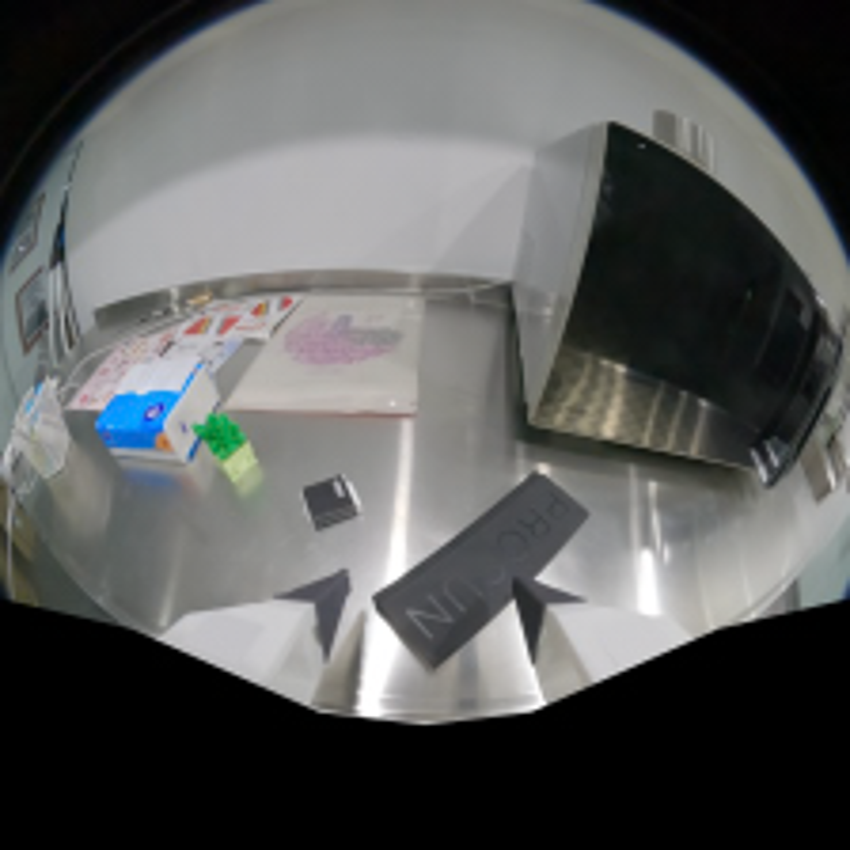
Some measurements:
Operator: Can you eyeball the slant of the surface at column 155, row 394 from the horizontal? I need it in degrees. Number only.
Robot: 1
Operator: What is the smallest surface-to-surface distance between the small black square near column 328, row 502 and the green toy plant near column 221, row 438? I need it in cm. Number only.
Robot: 6.5
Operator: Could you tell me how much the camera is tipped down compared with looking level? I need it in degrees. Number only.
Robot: 45
